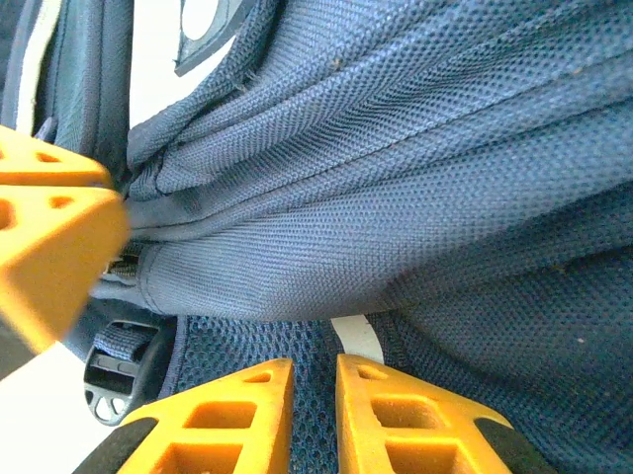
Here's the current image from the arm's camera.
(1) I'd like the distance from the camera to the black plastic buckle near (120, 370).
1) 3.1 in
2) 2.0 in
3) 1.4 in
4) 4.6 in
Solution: 4) 4.6 in
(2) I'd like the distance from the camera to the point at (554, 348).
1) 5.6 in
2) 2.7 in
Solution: 2) 2.7 in
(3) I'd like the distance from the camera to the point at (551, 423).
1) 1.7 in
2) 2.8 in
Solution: 2) 2.8 in
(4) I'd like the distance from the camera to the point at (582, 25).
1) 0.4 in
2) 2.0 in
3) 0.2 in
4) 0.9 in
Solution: 2) 2.0 in
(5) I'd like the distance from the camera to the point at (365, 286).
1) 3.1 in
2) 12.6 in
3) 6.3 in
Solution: 1) 3.1 in
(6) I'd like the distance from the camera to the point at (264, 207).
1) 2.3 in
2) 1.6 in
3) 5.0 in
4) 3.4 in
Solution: 4) 3.4 in
